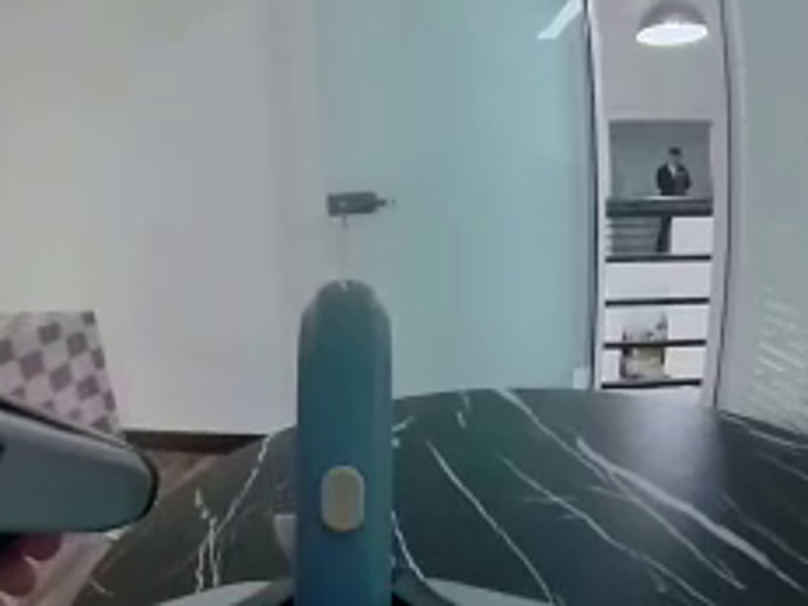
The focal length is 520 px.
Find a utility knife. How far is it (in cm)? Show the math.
Position in the image: (344, 460)
Endpoints: (295, 576), (393, 576)
Size in pixels = 393 − 295 = 98 px
Actual size ≈ 1.6 cm
Depth = focal length × actual size ÷ size in pixels = 520 × 1.6 ÷ 98 = 8.5 cm
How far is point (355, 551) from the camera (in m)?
0.08
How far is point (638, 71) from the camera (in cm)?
347.4
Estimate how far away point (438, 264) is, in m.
1.83
